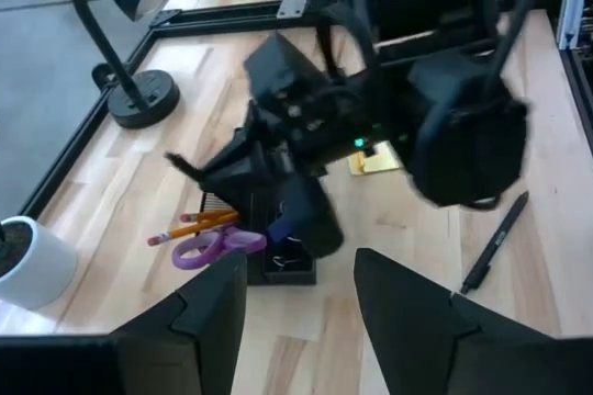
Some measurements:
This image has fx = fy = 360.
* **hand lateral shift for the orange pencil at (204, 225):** 7.4 cm to the left
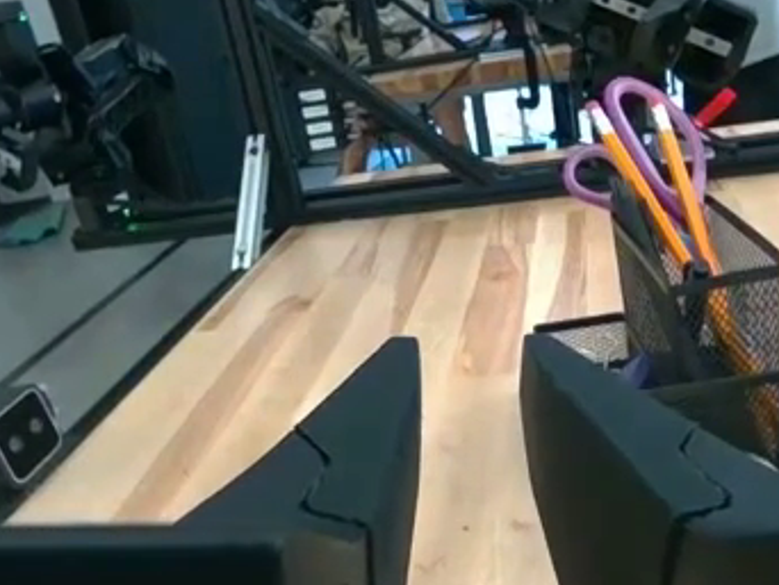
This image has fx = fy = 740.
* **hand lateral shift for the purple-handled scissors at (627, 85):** 10.9 cm to the right
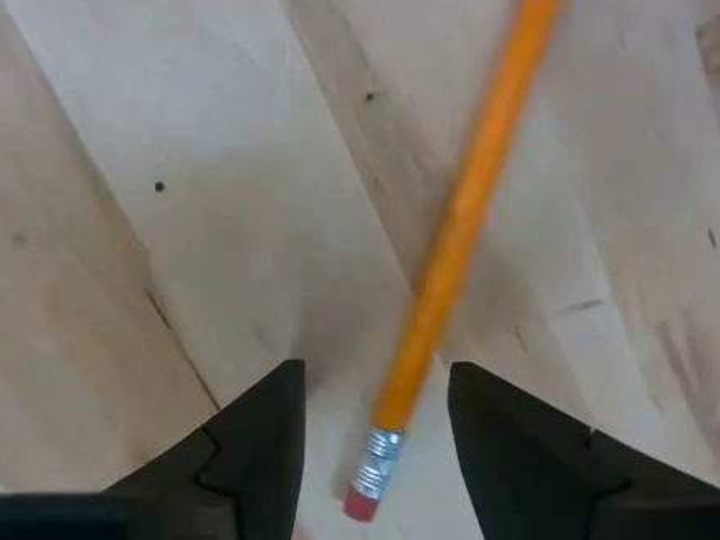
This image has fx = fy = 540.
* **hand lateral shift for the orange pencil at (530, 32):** 3.1 cm to the right
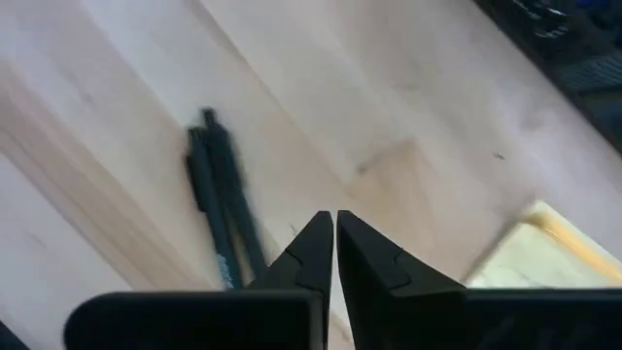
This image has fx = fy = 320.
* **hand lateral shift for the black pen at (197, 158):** 6.7 cm to the left
